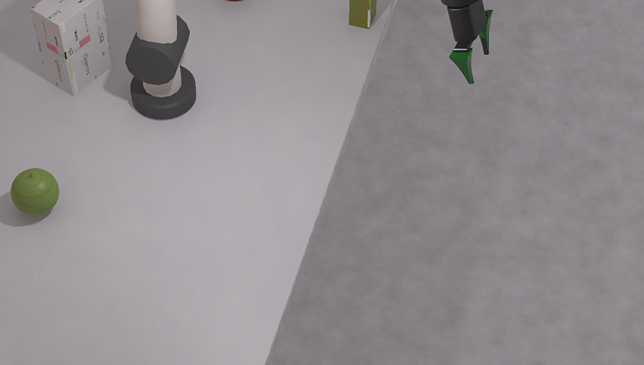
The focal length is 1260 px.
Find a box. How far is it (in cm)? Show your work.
Position in the image: (72, 42)
Endpoints: (39, 51), (108, 39)
Span in the image = √((108 - 39)² + (51 - 39)²) = 70 px
True span ≈ 12.0 cm
Distance = focal length · true span / span in the image = 1260 · 12.0 / 70 = 216.0 cm
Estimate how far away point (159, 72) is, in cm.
210.3
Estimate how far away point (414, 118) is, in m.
3.31
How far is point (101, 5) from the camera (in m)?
2.16
